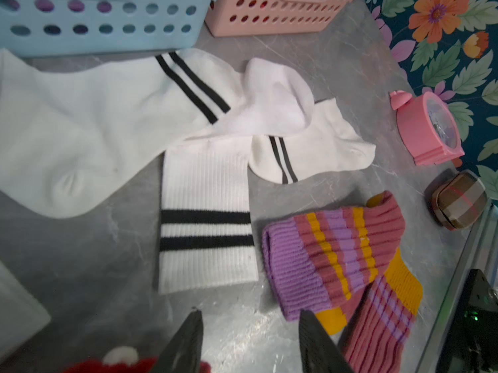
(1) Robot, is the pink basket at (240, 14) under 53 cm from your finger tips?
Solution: yes
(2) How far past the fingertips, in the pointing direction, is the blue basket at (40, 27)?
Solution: 10.1 cm
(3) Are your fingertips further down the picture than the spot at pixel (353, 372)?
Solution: no
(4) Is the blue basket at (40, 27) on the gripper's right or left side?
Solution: left
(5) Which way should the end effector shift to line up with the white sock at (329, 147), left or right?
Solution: right
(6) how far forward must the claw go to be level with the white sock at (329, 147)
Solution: 19.6 cm
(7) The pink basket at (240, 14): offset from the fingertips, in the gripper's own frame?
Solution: 1.5 cm to the left, 13.8 cm up, 21.2 cm forward
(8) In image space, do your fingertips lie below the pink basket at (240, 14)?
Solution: yes
